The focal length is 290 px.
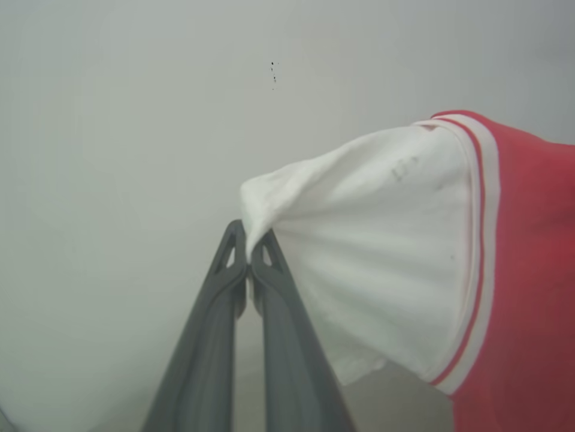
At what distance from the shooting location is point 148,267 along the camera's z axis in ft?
1.88

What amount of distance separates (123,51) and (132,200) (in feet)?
0.85

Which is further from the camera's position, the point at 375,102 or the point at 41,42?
the point at 375,102

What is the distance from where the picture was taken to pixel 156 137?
1.669ft

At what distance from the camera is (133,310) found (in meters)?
0.59

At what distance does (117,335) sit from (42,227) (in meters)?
0.27

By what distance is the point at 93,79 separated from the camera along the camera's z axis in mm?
458

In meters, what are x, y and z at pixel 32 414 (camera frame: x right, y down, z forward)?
(-0.585, 0.460, 0.607)

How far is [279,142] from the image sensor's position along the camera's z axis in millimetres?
564

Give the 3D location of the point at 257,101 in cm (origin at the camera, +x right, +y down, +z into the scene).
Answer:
(-5.5, -21.2, 53.3)

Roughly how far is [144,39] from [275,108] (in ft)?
0.83

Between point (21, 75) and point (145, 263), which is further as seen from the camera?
point (145, 263)

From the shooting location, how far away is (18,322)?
0.54m

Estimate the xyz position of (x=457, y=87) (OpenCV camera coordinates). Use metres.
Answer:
(0.349, -0.264, 0.618)

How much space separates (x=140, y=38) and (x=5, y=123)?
0.27 metres

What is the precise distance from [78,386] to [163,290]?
0.31 metres

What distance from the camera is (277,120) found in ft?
1.81

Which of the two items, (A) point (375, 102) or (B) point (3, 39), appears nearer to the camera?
(B) point (3, 39)

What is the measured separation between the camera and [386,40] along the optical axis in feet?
1.83

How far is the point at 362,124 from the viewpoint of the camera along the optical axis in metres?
0.59

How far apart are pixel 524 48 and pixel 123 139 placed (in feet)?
2.73
